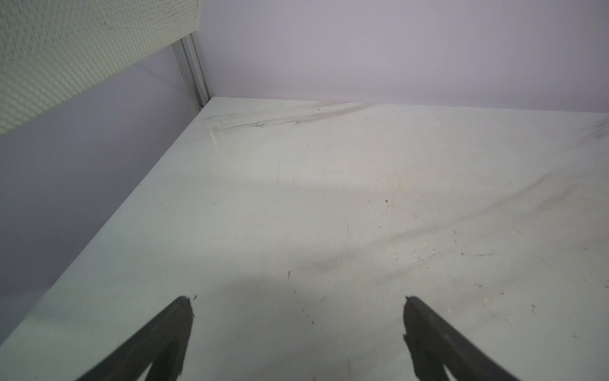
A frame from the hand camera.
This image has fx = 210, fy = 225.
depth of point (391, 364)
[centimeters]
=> 14.3cm
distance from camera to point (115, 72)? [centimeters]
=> 14.7cm
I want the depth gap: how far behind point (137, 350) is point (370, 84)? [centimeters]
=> 33.6cm
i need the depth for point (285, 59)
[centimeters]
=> 39.5cm
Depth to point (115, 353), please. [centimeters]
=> 6.4cm
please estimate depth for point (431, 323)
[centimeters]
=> 7.7cm
